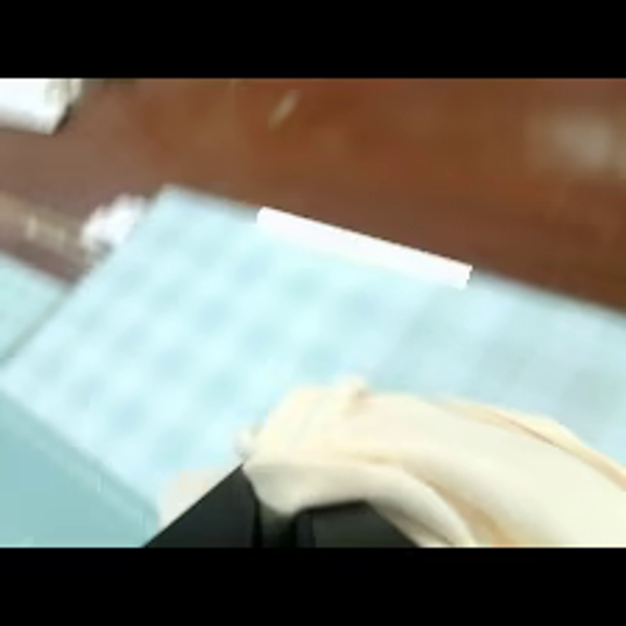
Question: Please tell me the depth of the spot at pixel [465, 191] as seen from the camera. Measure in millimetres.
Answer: approximately 664 mm

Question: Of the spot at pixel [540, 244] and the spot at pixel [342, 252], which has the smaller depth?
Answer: the spot at pixel [540, 244]

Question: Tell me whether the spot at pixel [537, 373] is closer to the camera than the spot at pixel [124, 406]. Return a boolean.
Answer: true

